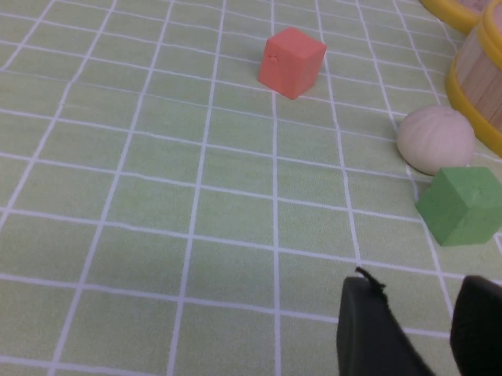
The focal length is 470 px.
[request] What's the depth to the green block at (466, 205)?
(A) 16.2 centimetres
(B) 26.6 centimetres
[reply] B
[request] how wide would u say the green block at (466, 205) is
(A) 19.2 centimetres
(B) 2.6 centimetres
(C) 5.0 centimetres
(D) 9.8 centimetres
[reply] C
